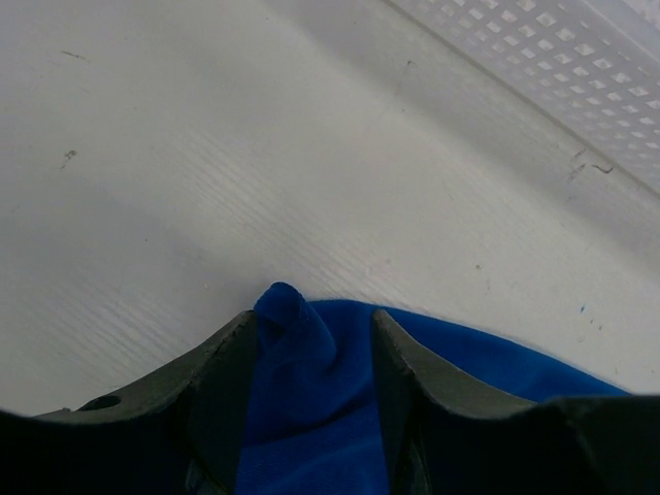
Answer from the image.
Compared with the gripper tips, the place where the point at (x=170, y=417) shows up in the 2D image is lower.
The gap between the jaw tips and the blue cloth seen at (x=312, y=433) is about 81 millimetres.
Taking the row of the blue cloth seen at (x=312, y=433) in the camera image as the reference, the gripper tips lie above it.
